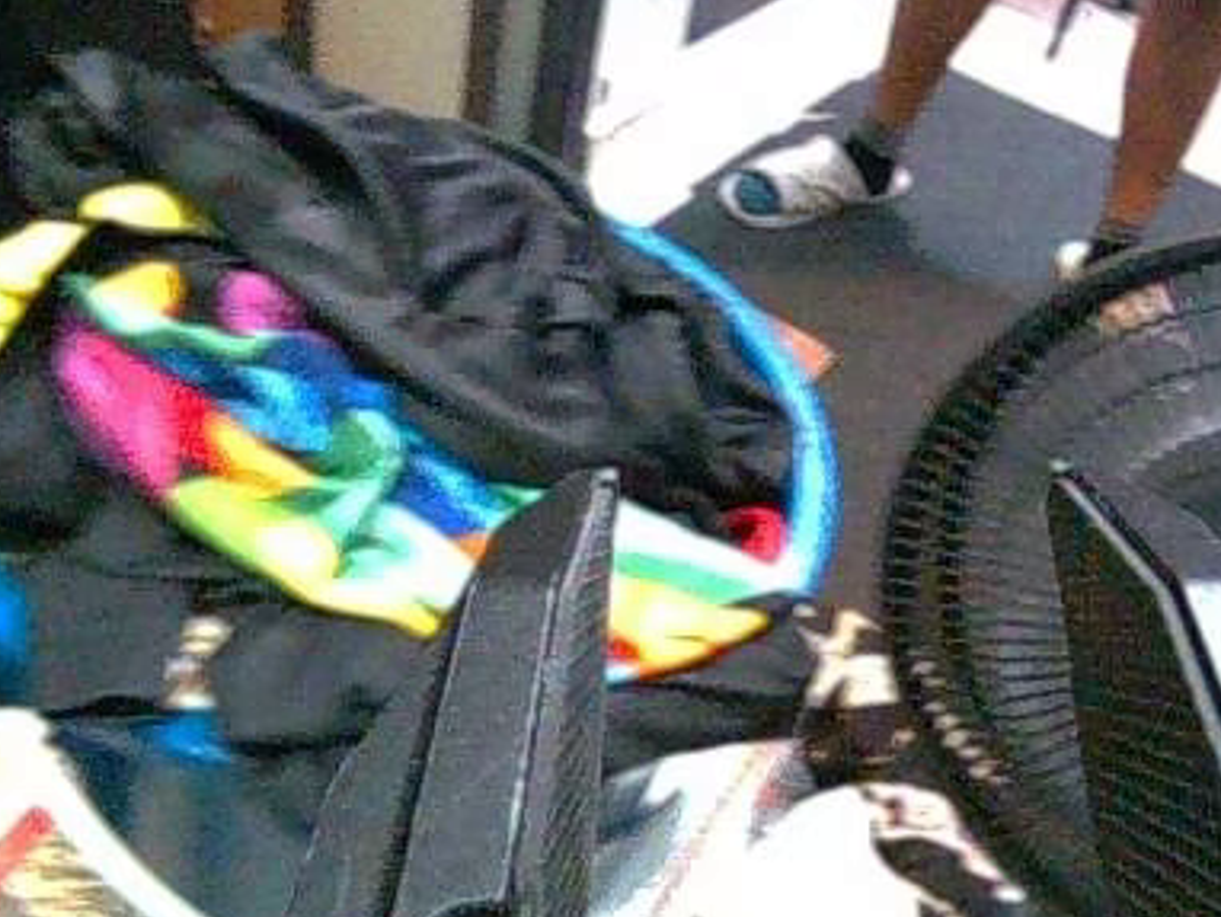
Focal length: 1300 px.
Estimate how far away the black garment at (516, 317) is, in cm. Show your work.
Actual size ≈ 30.0 cm
Edges: (80, 55), (784, 478)
Apparent size = √((784 − 80)² + (478 − 55)²) = 821 px
Distance = focal length × actual size / apparent size = 1300 × 30.0 / 821 = 47.5 cm
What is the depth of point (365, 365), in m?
0.40
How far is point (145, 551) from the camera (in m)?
0.37
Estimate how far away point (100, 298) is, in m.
0.40
